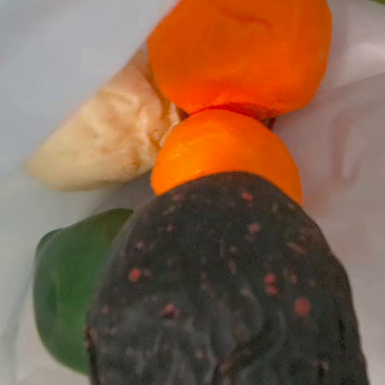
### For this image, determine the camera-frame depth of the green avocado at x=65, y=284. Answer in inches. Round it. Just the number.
6

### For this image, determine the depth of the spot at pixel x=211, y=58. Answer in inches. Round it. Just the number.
5

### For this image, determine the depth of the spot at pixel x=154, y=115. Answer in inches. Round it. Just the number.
6

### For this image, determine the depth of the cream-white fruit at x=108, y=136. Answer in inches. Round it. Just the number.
6

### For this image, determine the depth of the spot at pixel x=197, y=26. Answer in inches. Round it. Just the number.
5

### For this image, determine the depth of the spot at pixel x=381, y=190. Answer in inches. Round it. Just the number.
6

